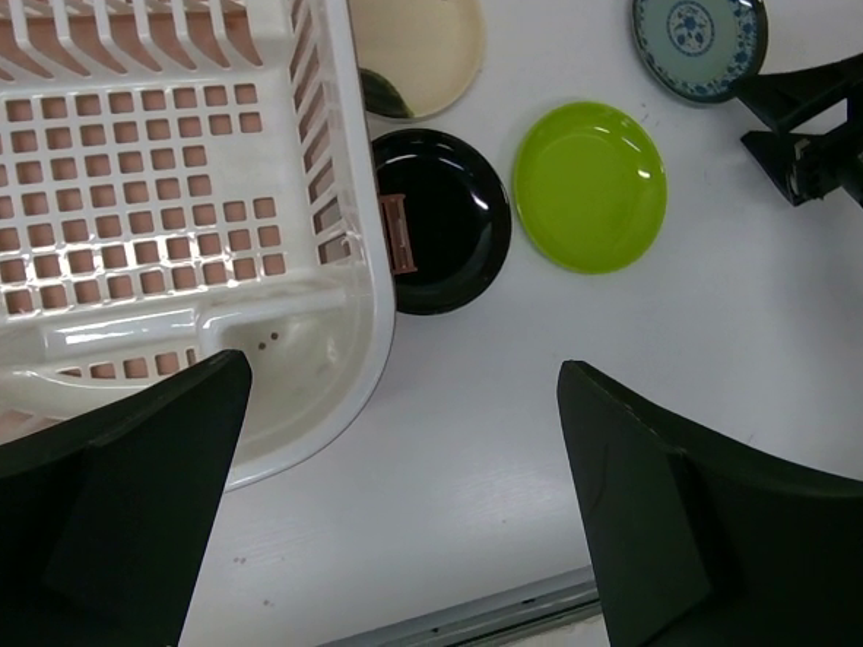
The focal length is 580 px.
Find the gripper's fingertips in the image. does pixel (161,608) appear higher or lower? lower
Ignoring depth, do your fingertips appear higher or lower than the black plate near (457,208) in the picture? lower
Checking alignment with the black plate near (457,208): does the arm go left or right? right
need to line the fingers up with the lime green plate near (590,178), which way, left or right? right
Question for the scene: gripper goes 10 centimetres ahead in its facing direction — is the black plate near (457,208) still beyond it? yes
